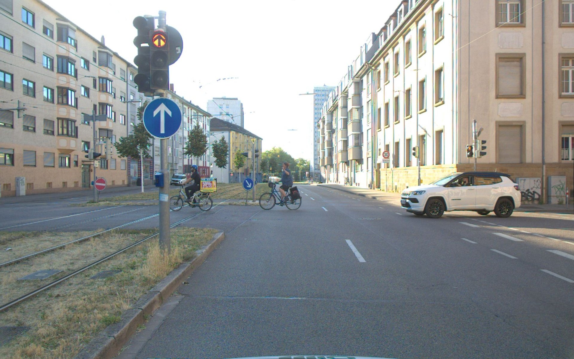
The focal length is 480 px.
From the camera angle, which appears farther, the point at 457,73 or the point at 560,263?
the point at 457,73

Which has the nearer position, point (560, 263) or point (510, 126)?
point (560, 263)

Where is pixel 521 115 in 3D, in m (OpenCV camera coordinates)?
(12.03, -3.03, 25.28)

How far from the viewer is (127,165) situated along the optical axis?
63765mm

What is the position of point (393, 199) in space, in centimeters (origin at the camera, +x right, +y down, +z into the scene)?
(622, 136, 2946)

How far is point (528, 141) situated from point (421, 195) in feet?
36.2

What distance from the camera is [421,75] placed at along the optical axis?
31412 millimetres

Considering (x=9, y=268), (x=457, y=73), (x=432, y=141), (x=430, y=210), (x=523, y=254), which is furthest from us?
(x=432, y=141)

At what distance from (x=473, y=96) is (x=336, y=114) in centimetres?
4994

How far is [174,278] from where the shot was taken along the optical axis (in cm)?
644

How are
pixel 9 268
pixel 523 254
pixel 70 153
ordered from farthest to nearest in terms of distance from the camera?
pixel 70 153
pixel 523 254
pixel 9 268

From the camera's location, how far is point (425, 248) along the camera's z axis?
10375mm

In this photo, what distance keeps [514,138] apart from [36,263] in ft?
78.2

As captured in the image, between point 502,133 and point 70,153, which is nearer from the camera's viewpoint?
point 502,133

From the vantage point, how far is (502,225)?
1491 centimetres

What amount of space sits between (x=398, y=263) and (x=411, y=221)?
26.1 feet

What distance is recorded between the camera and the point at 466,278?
7.37 meters

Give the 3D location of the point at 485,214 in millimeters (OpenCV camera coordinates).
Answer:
(7450, 1400, 18590)

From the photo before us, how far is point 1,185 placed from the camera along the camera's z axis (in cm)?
3552

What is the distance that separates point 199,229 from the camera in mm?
12634

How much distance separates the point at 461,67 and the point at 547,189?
298 inches

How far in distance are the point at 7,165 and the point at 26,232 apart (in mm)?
28785

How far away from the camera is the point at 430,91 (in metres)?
29.6
